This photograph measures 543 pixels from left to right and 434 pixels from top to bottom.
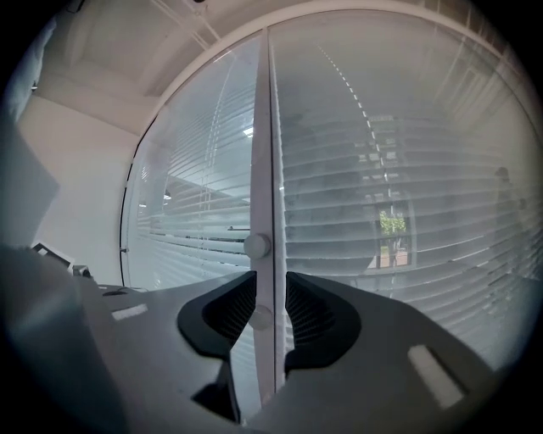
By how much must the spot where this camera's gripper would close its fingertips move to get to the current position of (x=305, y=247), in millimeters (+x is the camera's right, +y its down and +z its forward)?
(49, -10, 53)

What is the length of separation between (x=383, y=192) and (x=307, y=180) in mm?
100

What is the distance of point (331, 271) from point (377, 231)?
0.244ft

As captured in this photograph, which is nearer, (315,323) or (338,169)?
(315,323)

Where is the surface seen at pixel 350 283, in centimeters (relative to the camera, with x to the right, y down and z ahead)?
(9.6, 8.4, 13.1)

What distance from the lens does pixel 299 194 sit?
170 mm

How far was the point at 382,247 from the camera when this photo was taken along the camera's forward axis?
4.77 inches

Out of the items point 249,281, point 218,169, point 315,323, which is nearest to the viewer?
point 315,323

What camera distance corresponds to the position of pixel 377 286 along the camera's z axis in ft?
0.38

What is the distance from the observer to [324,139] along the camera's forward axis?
162 mm

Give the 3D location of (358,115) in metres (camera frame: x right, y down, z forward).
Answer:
(0.131, -0.151, 0.143)

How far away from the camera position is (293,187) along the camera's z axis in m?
0.17

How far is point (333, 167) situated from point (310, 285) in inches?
5.73

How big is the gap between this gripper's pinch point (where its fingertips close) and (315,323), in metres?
0.06

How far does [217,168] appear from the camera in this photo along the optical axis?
0.26m

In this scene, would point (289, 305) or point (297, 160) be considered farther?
point (297, 160)

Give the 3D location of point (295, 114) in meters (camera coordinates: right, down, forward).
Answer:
(0.040, -0.172, 0.183)

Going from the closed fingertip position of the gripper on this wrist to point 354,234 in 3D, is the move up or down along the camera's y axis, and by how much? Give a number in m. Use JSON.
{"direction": "up", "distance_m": 0.029}

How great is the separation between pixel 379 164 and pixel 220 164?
0.28 m

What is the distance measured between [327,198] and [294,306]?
0.13 metres

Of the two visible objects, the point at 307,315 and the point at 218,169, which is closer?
the point at 307,315

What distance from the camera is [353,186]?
5.62 inches

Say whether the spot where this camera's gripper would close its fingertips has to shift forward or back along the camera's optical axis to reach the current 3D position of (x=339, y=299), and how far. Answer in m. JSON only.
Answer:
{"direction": "back", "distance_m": 0.050}

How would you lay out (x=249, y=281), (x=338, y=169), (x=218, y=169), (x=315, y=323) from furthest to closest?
(x=218, y=169) > (x=338, y=169) > (x=249, y=281) > (x=315, y=323)

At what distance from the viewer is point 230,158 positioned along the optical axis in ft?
0.81

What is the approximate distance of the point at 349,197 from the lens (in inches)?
5.64

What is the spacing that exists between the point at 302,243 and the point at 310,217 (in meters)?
0.04
